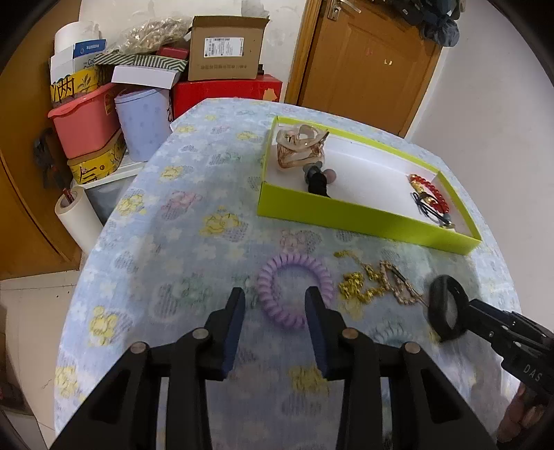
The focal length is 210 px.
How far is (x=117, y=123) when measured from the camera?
527mm

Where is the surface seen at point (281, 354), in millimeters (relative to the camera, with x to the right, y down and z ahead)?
(4, 68, 110)

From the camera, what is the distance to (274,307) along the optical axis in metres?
0.12

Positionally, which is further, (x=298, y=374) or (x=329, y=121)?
(x=329, y=121)

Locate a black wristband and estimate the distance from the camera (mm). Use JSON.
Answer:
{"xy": [446, 307], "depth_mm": 126}

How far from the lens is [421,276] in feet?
0.53

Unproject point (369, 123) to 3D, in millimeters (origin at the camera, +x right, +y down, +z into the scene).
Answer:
(557, -669, 1023)

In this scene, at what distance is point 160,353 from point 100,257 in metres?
0.11

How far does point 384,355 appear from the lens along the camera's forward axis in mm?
66

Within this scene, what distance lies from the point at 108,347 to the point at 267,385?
0.10 m

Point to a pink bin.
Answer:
(85, 123)

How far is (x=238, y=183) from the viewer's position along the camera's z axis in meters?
0.19

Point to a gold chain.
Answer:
(379,279)

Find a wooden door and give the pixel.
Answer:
[367,59]

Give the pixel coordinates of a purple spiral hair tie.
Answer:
(294, 289)

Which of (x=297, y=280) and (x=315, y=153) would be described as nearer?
(x=297, y=280)

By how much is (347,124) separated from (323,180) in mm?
262

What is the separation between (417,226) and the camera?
0.16 metres

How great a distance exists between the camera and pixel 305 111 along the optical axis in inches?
14.15

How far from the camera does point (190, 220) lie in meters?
0.16

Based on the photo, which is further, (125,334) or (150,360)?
(125,334)

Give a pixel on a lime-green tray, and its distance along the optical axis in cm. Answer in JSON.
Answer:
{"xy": [363, 213], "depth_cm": 15.8}

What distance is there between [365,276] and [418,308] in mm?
59
